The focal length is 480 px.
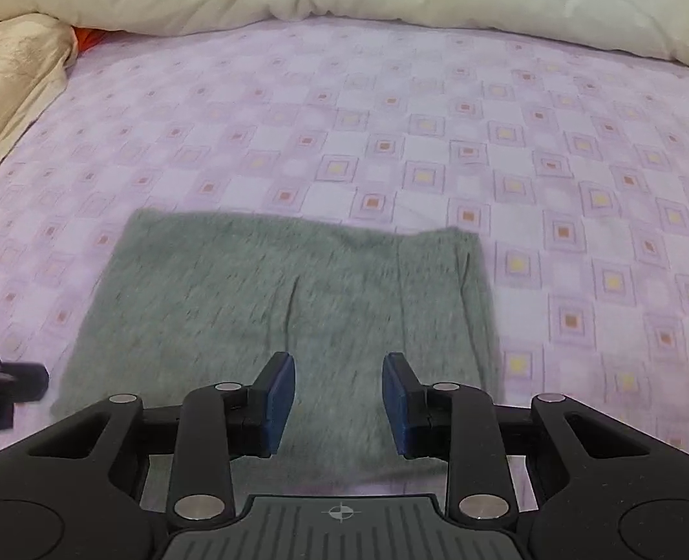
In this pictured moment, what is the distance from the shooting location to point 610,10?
0.473 meters

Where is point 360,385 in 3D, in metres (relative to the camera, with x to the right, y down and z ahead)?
(0.008, 0.052, 0.229)

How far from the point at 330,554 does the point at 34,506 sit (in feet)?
0.134

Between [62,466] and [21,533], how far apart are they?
1.6 centimetres

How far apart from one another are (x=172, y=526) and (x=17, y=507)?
2.3 cm

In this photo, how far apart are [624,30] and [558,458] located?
625 millimetres

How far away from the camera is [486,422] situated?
8.1cm

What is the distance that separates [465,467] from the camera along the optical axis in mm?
67

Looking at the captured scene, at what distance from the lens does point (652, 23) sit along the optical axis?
1.508ft

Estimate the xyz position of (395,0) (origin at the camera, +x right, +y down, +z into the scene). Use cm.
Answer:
(6.9, -36.1, 54.2)

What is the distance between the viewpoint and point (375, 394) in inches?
8.89

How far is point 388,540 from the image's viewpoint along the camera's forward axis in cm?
5.3

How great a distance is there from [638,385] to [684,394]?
0.035 m

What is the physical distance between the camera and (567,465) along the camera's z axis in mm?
65

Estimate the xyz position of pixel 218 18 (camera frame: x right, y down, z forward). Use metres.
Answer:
(-0.174, -0.358, 0.569)

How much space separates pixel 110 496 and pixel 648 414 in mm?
264

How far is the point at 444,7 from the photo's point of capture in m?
0.530

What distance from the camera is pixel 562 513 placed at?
0.054 m
